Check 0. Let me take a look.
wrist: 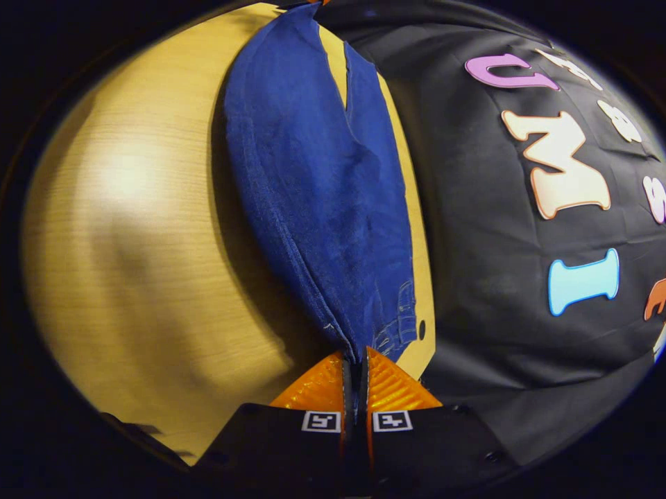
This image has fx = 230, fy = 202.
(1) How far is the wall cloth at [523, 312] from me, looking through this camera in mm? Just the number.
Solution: 440
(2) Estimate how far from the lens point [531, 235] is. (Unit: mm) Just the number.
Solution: 429
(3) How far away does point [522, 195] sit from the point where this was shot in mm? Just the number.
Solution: 432
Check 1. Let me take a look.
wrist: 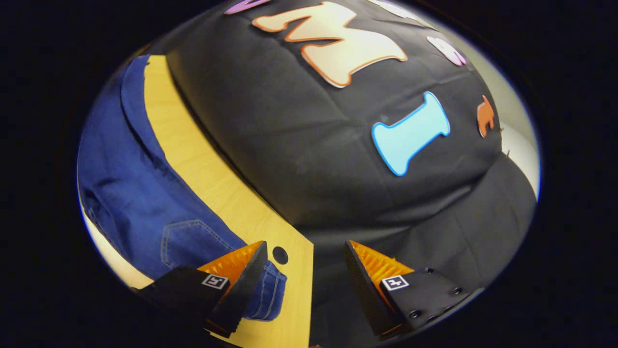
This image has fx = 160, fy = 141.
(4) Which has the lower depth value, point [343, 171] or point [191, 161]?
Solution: point [191, 161]
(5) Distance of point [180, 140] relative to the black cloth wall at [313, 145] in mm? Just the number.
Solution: 344
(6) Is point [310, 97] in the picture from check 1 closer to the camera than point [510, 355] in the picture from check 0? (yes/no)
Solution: Yes.
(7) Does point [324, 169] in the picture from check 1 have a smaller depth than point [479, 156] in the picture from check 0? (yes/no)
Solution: Yes.
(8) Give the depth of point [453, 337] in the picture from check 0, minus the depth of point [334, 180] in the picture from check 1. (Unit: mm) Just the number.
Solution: 144
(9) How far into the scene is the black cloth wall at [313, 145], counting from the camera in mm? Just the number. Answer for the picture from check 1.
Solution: 389
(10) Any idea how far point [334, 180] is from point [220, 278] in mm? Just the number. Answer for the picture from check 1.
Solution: 399
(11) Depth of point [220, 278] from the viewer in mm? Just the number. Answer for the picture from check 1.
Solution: 62
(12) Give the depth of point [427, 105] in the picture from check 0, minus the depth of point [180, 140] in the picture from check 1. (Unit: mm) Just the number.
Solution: 305
